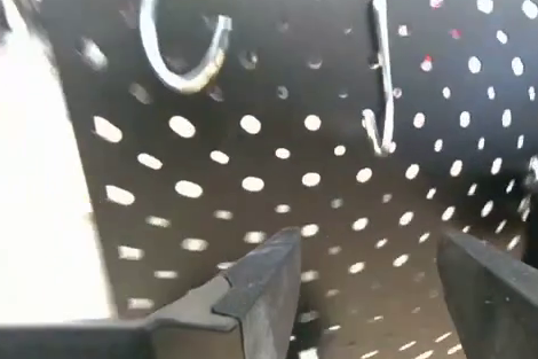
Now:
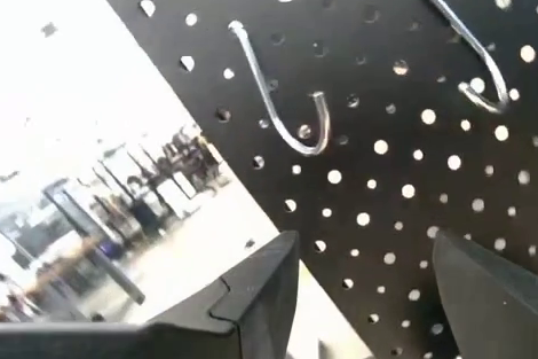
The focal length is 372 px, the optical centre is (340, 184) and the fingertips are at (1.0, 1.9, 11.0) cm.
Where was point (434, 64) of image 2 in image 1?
[344, 78]
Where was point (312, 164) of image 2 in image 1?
[164, 99]
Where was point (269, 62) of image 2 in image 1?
out of view
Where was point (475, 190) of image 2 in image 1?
[314, 216]
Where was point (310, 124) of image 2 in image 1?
[189, 54]
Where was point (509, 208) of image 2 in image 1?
[334, 246]
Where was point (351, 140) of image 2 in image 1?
[224, 99]
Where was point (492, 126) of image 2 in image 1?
[361, 165]
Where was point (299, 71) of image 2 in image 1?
out of view
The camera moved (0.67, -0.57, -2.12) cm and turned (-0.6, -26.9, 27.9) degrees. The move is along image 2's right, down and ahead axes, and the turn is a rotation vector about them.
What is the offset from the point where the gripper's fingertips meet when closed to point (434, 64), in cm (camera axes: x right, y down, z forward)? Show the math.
Match in image 1: (344, 78)
Lens distortion: small
Without the rotation = (344, 78) rotated by (0.6, 26.9, -27.9) degrees = (466, 31)
Parallax in y = 31 - 64 = -33 px
Pixels from centre = 31 - 184 = -153 px
Depth = (focal length · move down - pixels from centre · move ahead) / parallax = (372 · (-0.57) - (-153) · (-2.12)) / (-33) = (-212.04 - 324.36) / (-33) = -536.4 / (-33) = 16.3 cm
Right of the camera = (x - centre x) · depth / focal length = (434 - 340) · 16.3 / 372 = 4.1 cm
Down from the camera = (y - centre y) · depth / focal length = (64 - 184) · 16.3 / 372 = -5.3 cm
From the fingertips = (right, down, depth) - fingertips = (4.1, -5.3, 16.3) - (1.0, 1.9, 11.0) = (3.1, -7.2, 5.3) cm
Is that point where the fingertips would close? no
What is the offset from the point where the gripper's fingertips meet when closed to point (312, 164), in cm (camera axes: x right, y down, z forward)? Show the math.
Match in image 1: (164, 99)
Lens distortion: small
Without the rotation = (164, 99) rotated by (0.6, 26.9, -27.9) degrees = (327, 148)
Parallax in y = 148 - 164 = -16 px
Pixels from centre = 148 - 184 = -36 px
Depth = (focal length · move down - pixels from centre · move ahead) / parallax = (372 · (-0.57) - (-36) · (-2.12)) / (-16) = (-212.04 - 76.32) / (-16) = -288.36 / (-16) = 18.0 cm
Right of the camera = (x - centre x) · depth / focal length = (312 - 340) · 18.0 / 372 = -1.4 cm
Down from the camera = (y - centre y) · depth / focal length = (164 - 184) · 18.0 / 372 = -1.0 cm
From the fingertips = (right, down, depth) - fingertips = (-1.4, -1.0, 18.0) - (1.0, 1.9, 11.0) = (-2.4, -2.9, 7.0) cm
Is that point where the fingertips would close? no
